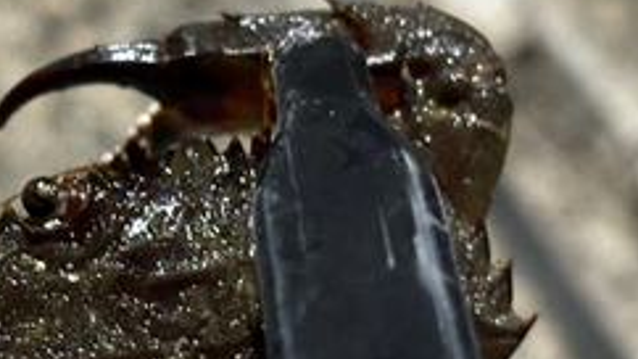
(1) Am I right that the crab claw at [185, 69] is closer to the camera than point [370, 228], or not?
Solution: no
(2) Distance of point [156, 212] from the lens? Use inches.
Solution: Looks like 10 inches.
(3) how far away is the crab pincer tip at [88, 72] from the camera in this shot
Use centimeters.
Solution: Somewhere near 26 centimeters.
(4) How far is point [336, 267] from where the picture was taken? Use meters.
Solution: About 0.20 meters.
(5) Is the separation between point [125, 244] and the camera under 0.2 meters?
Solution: no
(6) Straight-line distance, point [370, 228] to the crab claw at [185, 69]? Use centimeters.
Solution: My estimate is 7 centimeters.
